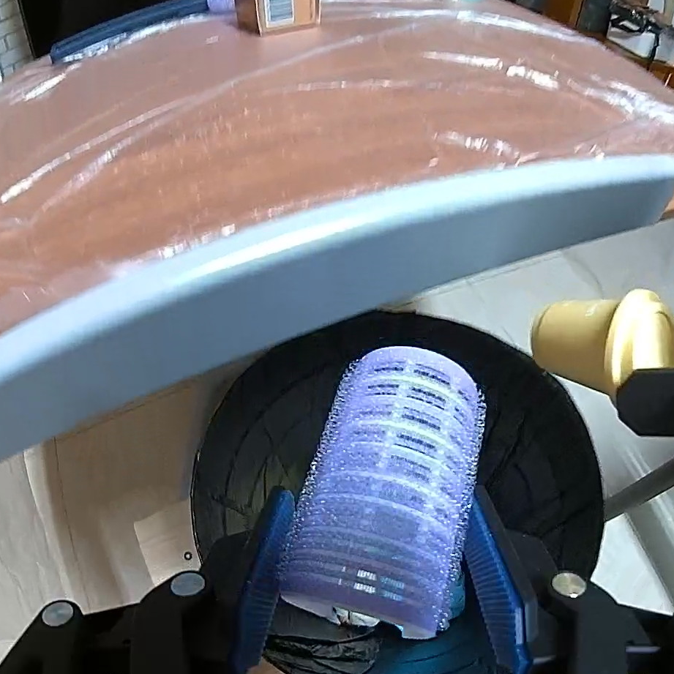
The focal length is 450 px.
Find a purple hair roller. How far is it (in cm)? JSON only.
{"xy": [390, 478], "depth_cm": 9.9}
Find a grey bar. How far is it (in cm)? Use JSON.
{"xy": [306, 282], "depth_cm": 11.5}
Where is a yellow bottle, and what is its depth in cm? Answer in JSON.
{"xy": [607, 337], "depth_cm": 10.9}
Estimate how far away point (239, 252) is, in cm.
10.1
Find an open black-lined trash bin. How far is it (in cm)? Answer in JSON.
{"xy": [569, 457], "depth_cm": 26.5}
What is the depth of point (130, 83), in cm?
19.9
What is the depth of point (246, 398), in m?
0.251
